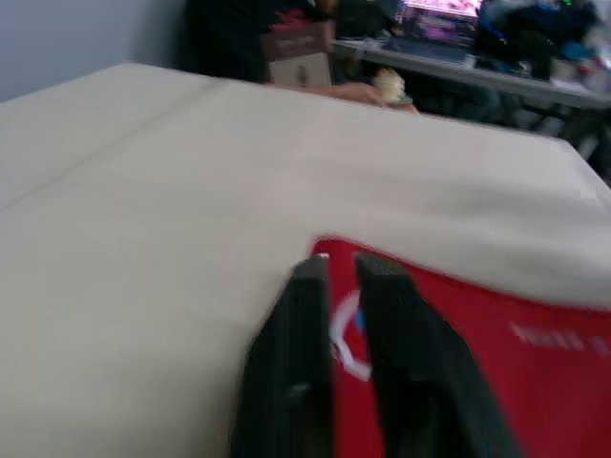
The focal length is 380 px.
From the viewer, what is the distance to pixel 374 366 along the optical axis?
0.223ft

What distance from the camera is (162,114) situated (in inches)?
18.13

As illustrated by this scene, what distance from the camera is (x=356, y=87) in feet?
2.99

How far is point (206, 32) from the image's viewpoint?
826 mm

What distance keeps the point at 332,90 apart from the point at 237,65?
232 millimetres

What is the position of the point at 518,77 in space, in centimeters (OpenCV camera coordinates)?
(64.8, -46.6, 112.6)

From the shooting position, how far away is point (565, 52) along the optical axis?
1.17m

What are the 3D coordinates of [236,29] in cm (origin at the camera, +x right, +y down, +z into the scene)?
(-15.9, -45.2, 83.2)

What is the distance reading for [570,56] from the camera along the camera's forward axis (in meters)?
1.16

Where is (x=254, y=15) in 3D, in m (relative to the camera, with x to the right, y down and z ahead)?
(-0.121, -0.495, 0.853)

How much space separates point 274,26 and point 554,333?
0.91 m

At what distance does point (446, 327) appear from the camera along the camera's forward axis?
0.224 ft

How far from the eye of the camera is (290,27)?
88.2 cm

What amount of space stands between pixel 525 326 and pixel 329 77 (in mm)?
843

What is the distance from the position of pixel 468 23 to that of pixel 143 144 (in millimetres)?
1331

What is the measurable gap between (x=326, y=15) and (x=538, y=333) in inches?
38.62

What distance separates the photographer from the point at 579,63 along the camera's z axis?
113.2cm
